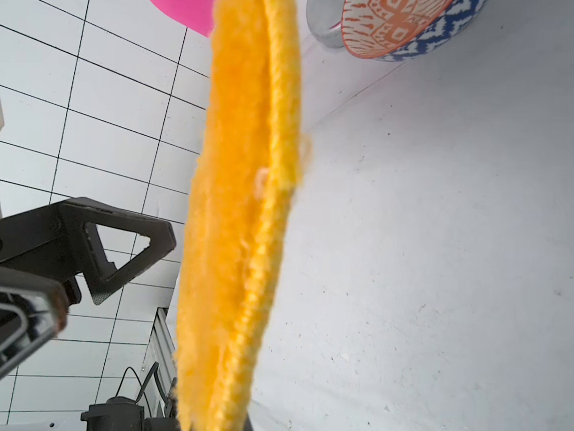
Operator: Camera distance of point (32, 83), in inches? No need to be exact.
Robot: Point (32, 83) lies at roughly 20 inches from the camera.
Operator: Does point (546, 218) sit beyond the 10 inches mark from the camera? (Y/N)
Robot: N.
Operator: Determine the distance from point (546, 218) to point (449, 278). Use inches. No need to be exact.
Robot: Measured in 3D, the distance from point (546, 218) to point (449, 278) is 2 inches.
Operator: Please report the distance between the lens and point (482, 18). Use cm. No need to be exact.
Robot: In camera coordinates, point (482, 18) has a depth of 27 centimetres.
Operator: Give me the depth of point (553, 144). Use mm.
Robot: In this image, the depth of point (553, 144) is roughly 217 millimetres.
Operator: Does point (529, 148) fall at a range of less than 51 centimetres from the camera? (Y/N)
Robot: Y.
